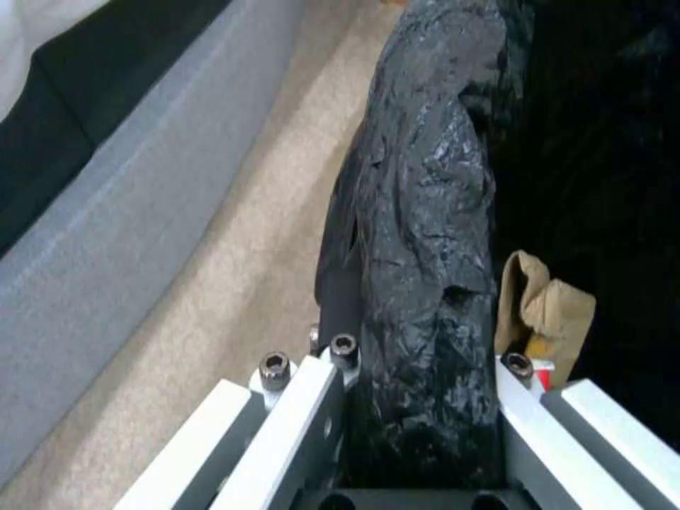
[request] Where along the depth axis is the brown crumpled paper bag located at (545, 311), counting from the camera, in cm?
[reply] Maybe 22.1 cm.
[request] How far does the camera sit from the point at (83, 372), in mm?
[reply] 454 mm, roughly.
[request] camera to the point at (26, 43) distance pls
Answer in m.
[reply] It's roughly 0.271 m from the lens.
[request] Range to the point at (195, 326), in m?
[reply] Somewhere near 0.510 m.
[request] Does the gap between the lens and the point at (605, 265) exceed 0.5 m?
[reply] No.
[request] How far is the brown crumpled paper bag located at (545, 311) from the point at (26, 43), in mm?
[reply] Somewhere around 412 mm.
